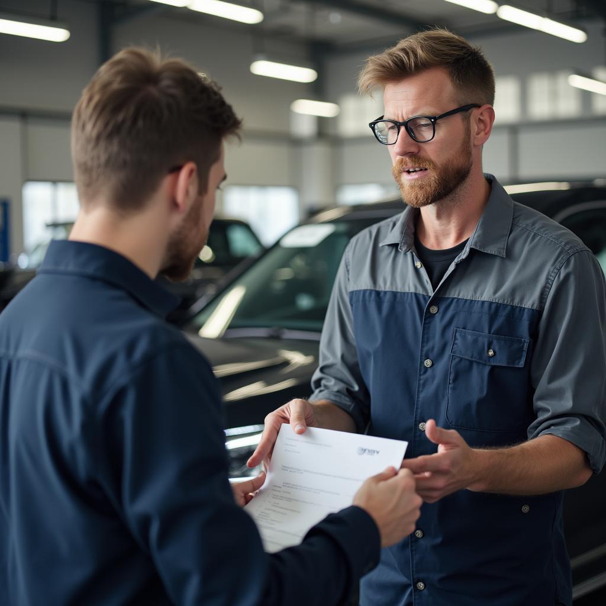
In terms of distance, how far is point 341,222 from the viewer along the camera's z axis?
12.1 feet

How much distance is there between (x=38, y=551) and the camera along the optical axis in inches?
43.6

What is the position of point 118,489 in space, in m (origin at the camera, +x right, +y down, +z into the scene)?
(-0.26, 0.26, 1.08)

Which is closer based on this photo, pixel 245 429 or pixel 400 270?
pixel 400 270

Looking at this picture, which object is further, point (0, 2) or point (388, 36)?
point (388, 36)

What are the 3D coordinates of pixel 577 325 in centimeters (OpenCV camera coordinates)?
(62, 5, 176)

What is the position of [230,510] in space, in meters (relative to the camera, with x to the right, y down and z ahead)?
(-0.10, 0.29, 1.09)

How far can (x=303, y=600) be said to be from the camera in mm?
1134

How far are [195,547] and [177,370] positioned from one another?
0.78 ft

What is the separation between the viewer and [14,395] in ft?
3.72

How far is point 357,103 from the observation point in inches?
781

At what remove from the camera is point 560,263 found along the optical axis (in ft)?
5.90

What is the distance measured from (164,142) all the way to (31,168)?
1509 centimetres

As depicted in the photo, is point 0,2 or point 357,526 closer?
point 357,526

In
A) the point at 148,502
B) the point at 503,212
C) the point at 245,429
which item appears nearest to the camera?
the point at 148,502

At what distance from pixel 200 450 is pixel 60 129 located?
15.7 metres

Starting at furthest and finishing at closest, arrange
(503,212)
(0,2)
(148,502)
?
(0,2) → (503,212) → (148,502)

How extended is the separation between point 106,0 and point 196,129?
51.3ft

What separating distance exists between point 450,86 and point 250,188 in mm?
17702

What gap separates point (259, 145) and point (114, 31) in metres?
4.90

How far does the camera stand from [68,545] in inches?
42.5

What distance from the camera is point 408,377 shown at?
1.96 m

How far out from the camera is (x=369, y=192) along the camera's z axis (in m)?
20.3
